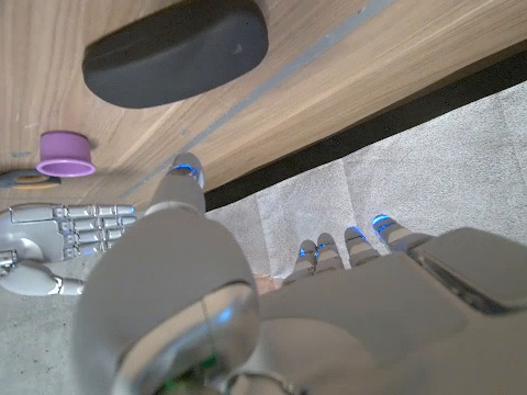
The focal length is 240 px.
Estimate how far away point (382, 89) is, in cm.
37.2
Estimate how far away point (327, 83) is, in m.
0.326
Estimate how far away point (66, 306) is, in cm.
72.8
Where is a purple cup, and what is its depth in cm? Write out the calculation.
Position in the image: (66, 158)
Edges: (65, 131), (65, 177)
Apparent span = 177 - 131 = 46 px
Real span: about 6.1 cm
Distance from the camera = focal length * real span / apparent span = 240 * 6.1 / 46 = 31.8 cm
